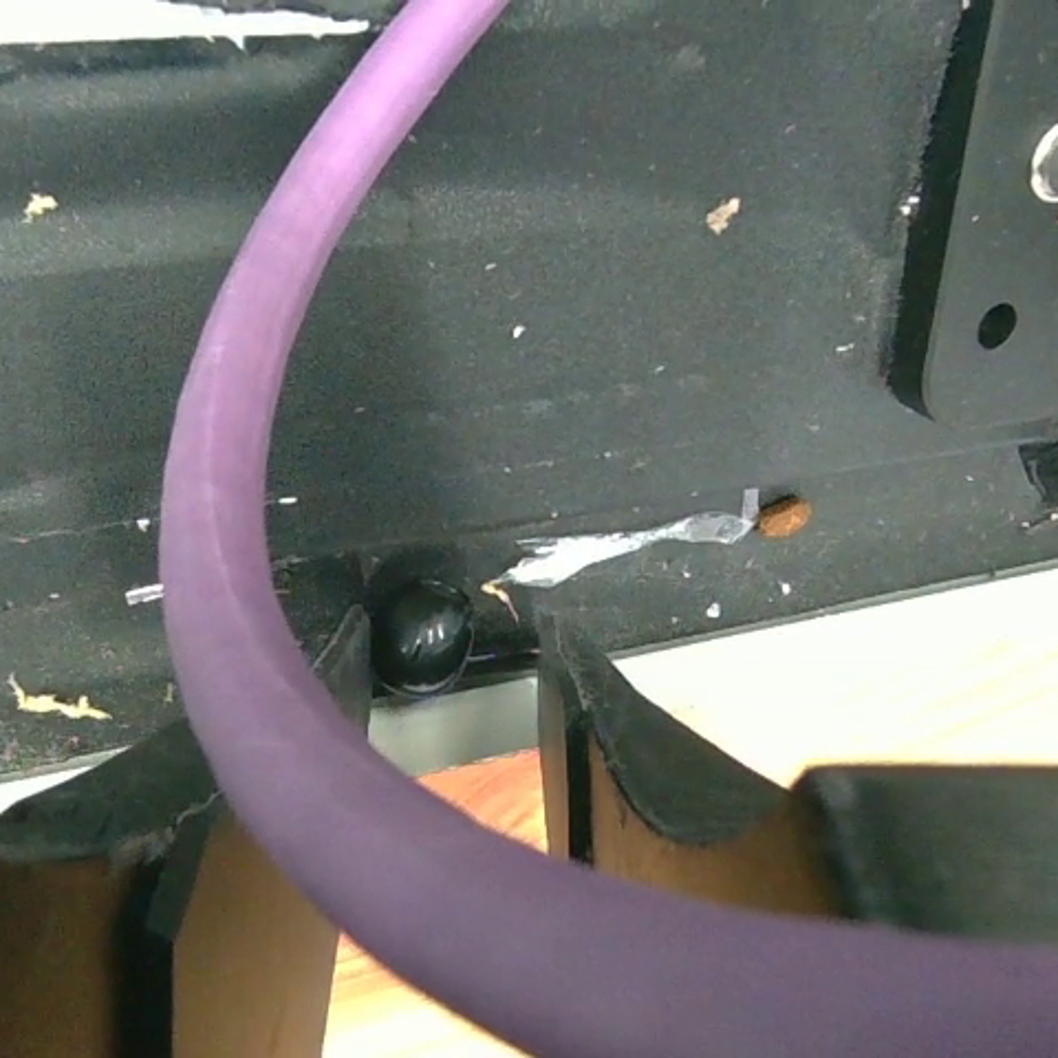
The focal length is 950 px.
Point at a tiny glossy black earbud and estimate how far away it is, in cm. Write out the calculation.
Location: (422, 622)
Edges: (422, 580), (422, 695)
Size in pixels = 695 − 580 = 115 px
Physical size ≈ 1.8 cm
Depth = focal length × physical size / size in pixels = 950 × 1.8 / 115 = 14.9 cm
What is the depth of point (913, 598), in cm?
17.8
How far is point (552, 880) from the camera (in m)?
0.046
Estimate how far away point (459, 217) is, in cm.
10.5
